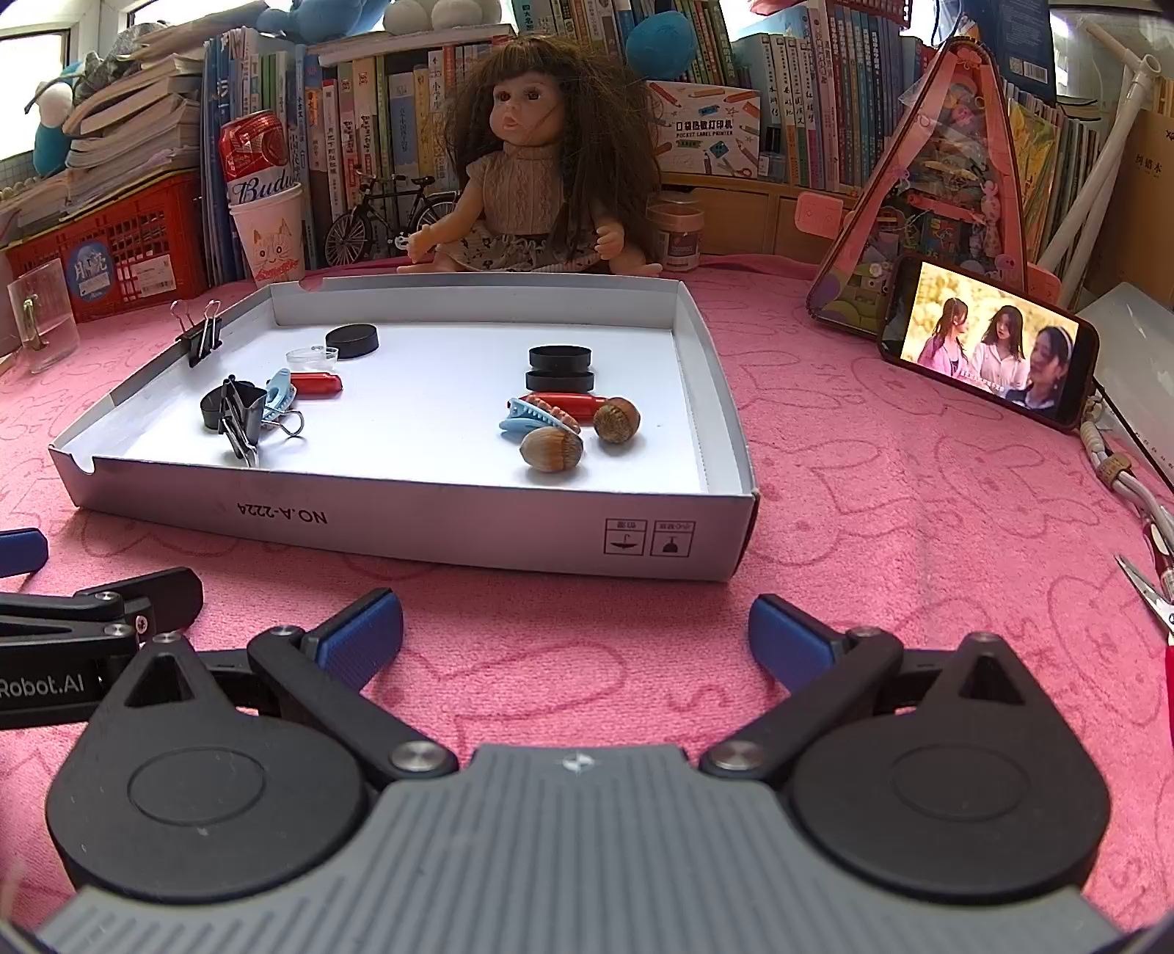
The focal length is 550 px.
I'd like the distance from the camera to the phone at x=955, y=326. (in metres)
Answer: I'd estimate 0.300 metres.
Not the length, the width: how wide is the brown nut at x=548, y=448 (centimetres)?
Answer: Something like 2.4 centimetres.
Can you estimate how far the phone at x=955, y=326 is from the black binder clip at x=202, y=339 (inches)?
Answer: I'd say 19.3 inches.
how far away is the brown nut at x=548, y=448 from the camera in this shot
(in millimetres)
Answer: The camera is 210 millimetres from the brown nut at x=548, y=448.
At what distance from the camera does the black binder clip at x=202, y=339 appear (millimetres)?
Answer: 273 millimetres, roughly.
